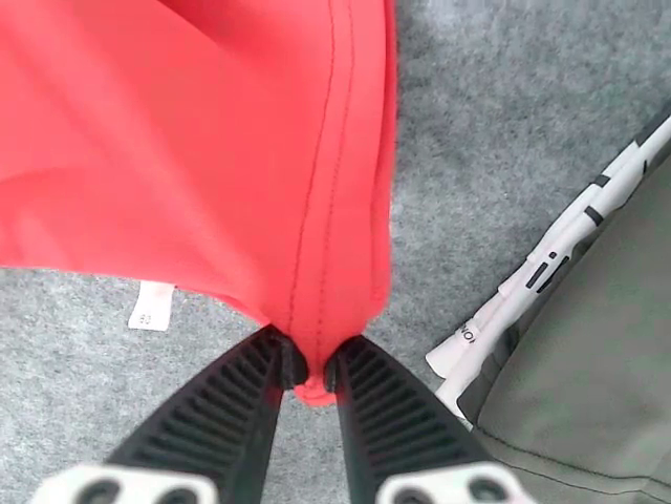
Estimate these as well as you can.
Prompt: In terms of depth, which comes first from the camera: pixel (x=614, y=297) or pixel (x=525, y=183)?
Response: pixel (x=614, y=297)

Prompt: Give me the depth of pixel (x=569, y=66). I need it in inches.
Response: 6.8 in

Prompt: Is pixel (x=53, y=423) or is pixel (x=522, y=27) the farther one from the camera?
Response: pixel (x=53, y=423)

Prompt: Tell me the distance from the viewpoint to pixel (x=452, y=69). I need it in inches.
Response: 6.8 in

Prompt: Tell me the distance between the camera and pixel (x=587, y=393). I need it in inches.
Response: 6.9 in

